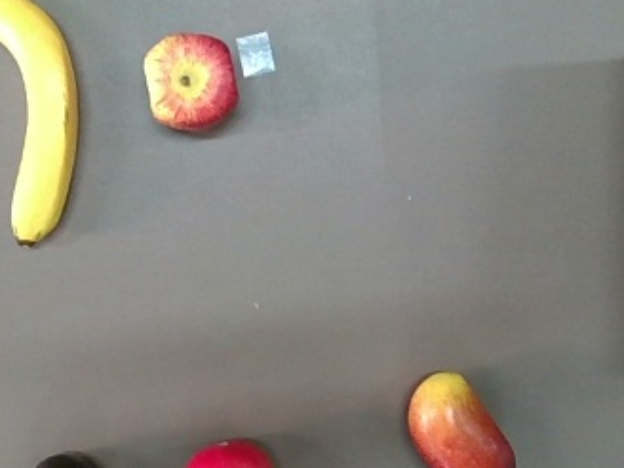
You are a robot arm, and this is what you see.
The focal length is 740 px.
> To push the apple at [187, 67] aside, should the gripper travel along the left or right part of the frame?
left
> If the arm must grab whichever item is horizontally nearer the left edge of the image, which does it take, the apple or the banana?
the banana
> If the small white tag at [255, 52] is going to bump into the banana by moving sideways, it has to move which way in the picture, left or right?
left
